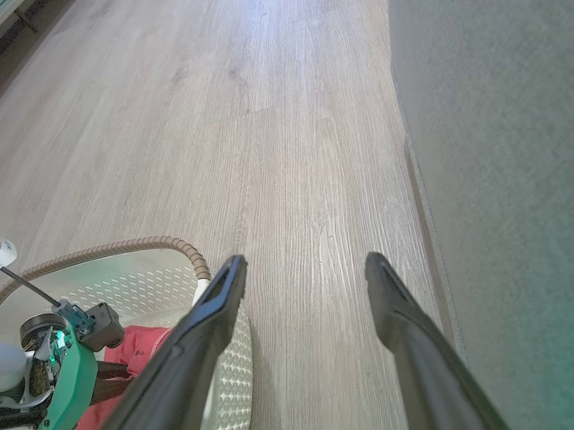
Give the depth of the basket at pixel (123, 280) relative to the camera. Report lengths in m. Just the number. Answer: 0.335
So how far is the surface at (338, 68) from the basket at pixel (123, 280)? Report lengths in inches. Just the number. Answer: 20.7
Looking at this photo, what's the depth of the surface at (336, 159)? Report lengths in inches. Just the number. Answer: 18.7
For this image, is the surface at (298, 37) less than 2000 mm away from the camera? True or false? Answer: true
